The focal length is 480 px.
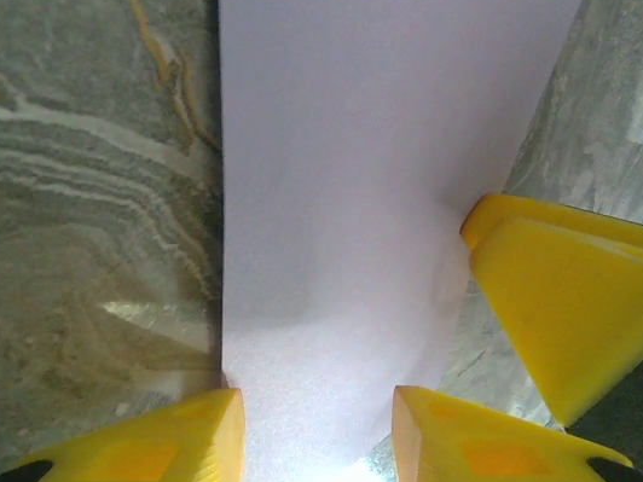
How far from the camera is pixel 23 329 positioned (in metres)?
0.059

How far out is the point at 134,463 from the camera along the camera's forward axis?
71 mm

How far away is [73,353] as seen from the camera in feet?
0.215

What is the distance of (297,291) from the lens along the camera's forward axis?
96 mm

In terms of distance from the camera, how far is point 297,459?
0.443 feet

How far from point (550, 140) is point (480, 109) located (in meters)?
0.056

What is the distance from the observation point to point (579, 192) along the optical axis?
8.31 inches

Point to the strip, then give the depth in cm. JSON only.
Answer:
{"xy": [341, 187], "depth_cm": 9.0}

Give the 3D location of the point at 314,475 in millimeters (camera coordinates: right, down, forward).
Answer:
(-2, 74, 149)

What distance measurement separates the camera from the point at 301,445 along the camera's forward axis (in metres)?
0.132

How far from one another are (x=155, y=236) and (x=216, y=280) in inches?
0.62

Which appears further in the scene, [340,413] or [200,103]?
[340,413]

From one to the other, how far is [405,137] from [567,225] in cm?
6.6

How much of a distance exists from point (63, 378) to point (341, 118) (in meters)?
0.059

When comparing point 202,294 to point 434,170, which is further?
point 434,170

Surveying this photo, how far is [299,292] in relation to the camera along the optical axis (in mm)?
97

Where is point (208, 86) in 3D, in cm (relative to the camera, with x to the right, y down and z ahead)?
(-1.5, -2.0, 6.1)

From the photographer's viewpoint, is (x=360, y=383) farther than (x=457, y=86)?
Yes
